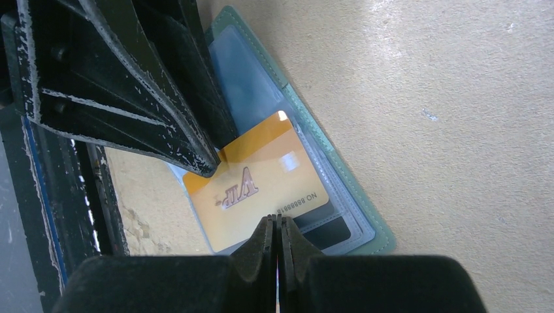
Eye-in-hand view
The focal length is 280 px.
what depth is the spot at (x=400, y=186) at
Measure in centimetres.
about 14.0 centimetres
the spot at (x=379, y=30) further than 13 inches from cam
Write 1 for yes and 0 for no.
0
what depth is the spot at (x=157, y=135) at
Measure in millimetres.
about 137 millimetres
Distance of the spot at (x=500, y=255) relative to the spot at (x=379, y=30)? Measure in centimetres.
about 11.7 centimetres
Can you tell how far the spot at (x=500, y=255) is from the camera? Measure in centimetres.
about 12.5 centimetres
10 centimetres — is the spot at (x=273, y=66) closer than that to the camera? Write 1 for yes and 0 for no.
0
